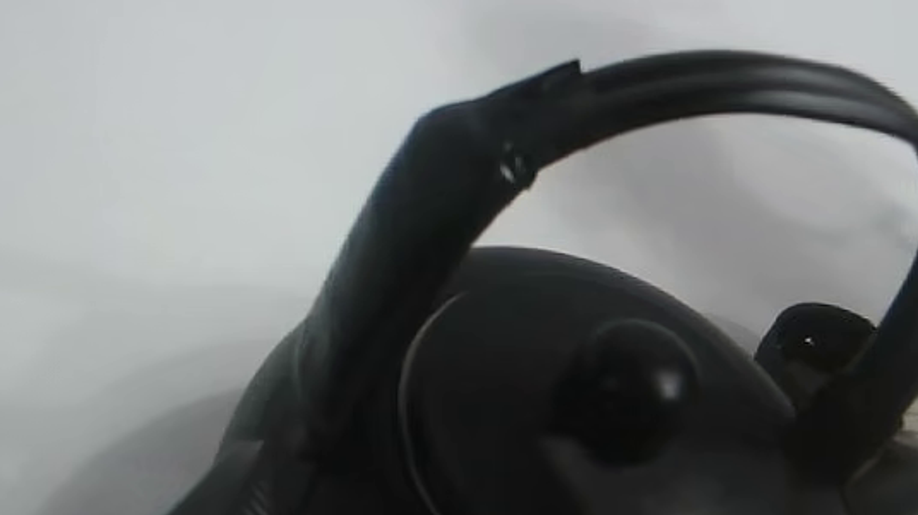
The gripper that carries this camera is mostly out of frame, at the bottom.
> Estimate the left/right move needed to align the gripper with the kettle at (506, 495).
1.8 centimetres right
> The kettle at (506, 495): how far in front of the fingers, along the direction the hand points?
1.6 centimetres
